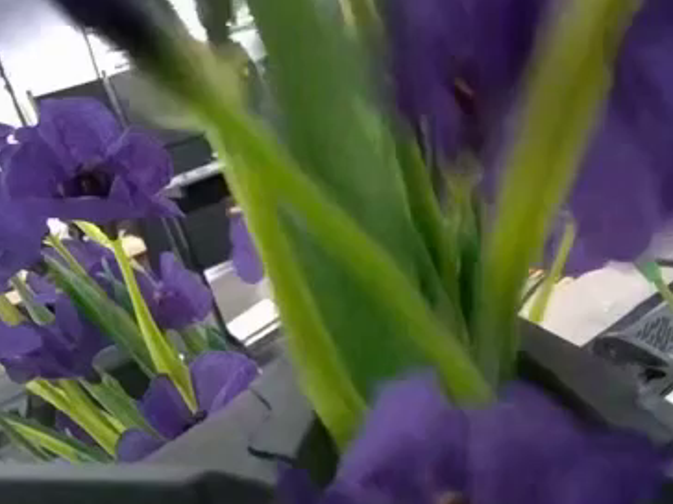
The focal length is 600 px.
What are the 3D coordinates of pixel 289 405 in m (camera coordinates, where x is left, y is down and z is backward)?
(0.005, 0.018, -0.071)

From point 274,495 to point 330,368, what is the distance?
26 millimetres

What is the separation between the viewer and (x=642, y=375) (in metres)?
0.513

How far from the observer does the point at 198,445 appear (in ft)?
0.207

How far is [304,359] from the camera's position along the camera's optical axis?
8.0 centimetres

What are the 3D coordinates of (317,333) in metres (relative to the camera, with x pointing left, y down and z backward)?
(0.002, 0.011, -0.079)

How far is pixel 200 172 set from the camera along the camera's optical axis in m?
2.810

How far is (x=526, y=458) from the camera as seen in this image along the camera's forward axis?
67 millimetres

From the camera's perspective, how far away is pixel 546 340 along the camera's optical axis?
89mm

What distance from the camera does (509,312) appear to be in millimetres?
81

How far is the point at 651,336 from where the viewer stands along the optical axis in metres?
0.550

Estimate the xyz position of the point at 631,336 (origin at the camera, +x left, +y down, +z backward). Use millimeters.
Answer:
(-277, 80, -547)

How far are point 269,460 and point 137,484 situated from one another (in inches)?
1.02

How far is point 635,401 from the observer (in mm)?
69
